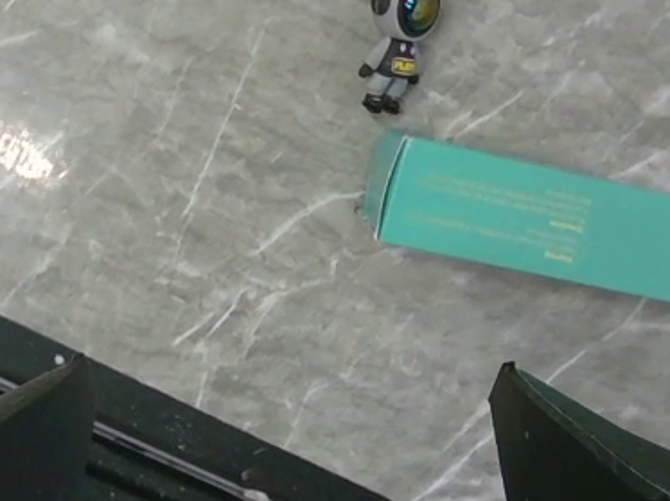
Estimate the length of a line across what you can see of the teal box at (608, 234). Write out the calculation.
Physical size ≈ 4.0 cm
Edges: (597, 286), (620, 183)
Size in the image = √((620 - 597)² + (286 - 183)²) = 106 px
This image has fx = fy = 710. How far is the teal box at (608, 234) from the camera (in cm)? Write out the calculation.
Depth = focal length × physical size / size in the image = 710 × 4.0 / 106 = 26.8 cm
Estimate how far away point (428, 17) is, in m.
0.267
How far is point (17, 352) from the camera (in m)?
0.322
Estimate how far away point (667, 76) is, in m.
0.295
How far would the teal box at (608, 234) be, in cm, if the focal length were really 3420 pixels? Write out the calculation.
Depth = focal length × physical size / size in the image = 3420 × 4.0 / 106 = 129.1 cm
